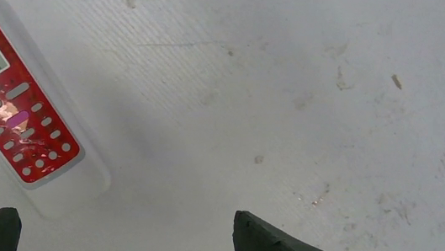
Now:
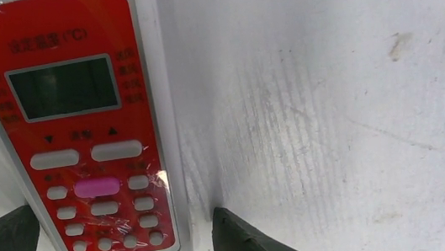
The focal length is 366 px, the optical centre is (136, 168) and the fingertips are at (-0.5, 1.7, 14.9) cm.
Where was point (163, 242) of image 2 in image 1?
[72, 148]
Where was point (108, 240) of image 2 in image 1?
[40, 159]
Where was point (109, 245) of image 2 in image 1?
[42, 162]
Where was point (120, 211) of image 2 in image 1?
[36, 132]
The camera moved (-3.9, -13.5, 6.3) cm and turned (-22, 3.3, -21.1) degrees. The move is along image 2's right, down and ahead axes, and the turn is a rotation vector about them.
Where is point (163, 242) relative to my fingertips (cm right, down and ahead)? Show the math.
In image 1: (72, 148)
Lens distortion: small
With the camera's turn undone = (72, 148) rotated by (22, -3.3, 21.1) degrees = (83, -32)
Shift in y = -32 - 242 = -274 px
Pixels from centre = -32 - 168 = -200 px
Depth = (focal length · move down - pixels from centre · move ahead) / shift = (366 · (-13.5) - (-200) · 6.3) / (-274) = (-4941 - (-1260)) / (-274) = -3681 / (-274) = 13.4 cm
Right of the camera = (x - centre x) · depth / focal length = (163 - 136) · 13.4 / 366 = 1.0 cm
Down from the camera = (y - centre y) · depth / focal length = (242 - 168) · 13.4 / 366 = 2.7 cm
From the fingertips = (right, down, depth) - fingertips = (1.0, 2.7, 13.4) - (-0.5, 1.7, 14.9) = (1.5, 1.0, -1.5) cm
If I closed now, would that point be between the fingertips? yes
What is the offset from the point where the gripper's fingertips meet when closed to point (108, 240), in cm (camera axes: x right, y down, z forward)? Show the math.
In image 1: (40, 159)
Lens distortion: small
With the camera's turn undone = (40, 159) rotated by (22, -3.3, 21.1) degrees = (44, -33)
Shift in y = -33 - 240 = -273 px
Pixels from centre = -33 - 168 = -201 px
Depth = (focal length · move down - pixels from centre · move ahead) / shift = (366 · (-13.5) - (-201) · 6.3) / (-273) = (-4941 - (-1266.3)) / (-273) = -3674.7 / (-273) = 13.5 cm
Right of the camera = (x - centre x) · depth / focal length = (108 - 136) · 13.5 / 366 = -1.0 cm
Down from the camera = (y - centre y) · depth / focal length = (240 - 168) · 13.5 / 366 = 2.7 cm
From the fingertips = (right, down, depth) - fingertips = (-1.0, 2.7, 13.5) - (-0.5, 1.7, 14.9) = (-0.5, 1.0, -1.4) cm
If I closed now, would that point be between the fingertips? yes
